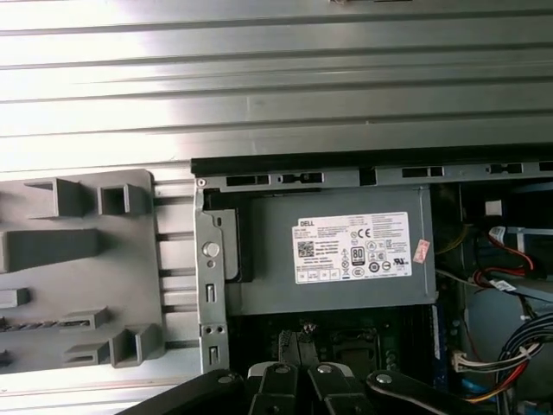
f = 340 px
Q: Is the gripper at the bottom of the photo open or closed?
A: The gripper looks closed, with its finger tips together.
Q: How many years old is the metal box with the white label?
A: I can't tell its age from this photo.
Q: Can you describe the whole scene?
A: An opened computer case lies on a ridged metal surface, showing a grey metal box with a white Dell label and bundles of coloured wires on the right. A grey board with raised blocks and holders sits on the left. A black gripper reaches in from the bottom edge.
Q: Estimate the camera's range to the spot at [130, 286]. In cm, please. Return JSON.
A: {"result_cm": 37.0}
